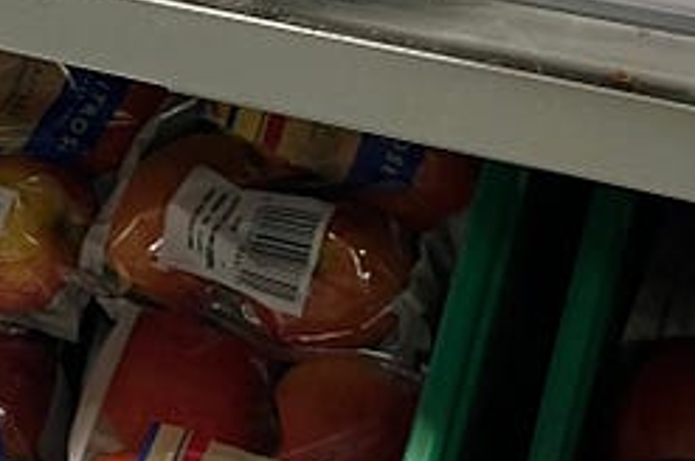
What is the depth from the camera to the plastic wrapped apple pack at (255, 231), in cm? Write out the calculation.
Edges: (104, 201), (443, 268)
Physical size parallel to the image plane ≈ 17.9 cm
Apparent size = √((443 − 104)² + (268 − 201)²) = 346 px
Focal length ≈ 2000 px
Distance = focal length × physical size / apparent size = 2000 × 17.9 / 346 = 103.5 cm
